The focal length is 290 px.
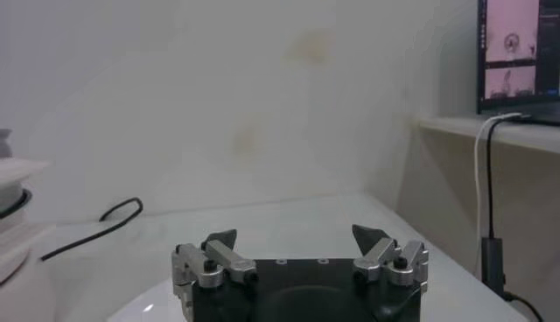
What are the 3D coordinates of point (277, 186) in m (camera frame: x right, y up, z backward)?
(-0.010, -0.046, -0.642)

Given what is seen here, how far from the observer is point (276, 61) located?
1.893 ft

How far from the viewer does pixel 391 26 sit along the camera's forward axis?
59.1cm

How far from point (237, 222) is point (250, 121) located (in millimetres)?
207

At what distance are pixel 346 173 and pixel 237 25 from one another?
1.260 ft

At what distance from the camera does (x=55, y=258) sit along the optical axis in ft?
1.554

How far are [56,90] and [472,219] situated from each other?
0.977 meters

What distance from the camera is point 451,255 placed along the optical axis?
0.752 m

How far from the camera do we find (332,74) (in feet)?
1.965

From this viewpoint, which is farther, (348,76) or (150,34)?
(348,76)

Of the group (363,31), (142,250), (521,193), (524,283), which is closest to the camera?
(142,250)

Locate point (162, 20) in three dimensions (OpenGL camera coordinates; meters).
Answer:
(-0.223, 0.270, -0.531)

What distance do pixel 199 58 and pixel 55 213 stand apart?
1.441ft

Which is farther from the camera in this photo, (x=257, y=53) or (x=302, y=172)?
(x=302, y=172)

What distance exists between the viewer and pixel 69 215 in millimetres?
598

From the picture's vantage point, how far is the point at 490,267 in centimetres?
43.8

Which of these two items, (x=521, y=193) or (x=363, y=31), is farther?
(x=521, y=193)

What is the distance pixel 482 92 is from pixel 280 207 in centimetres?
46.0

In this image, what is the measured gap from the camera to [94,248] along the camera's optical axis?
0.497m

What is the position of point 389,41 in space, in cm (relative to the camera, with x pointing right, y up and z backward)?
(22.4, 26.0, -59.8)

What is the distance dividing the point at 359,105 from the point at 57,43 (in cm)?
59.3

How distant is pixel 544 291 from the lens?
79.7 centimetres

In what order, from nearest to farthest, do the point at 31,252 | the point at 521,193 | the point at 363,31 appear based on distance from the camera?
the point at 31,252, the point at 363,31, the point at 521,193
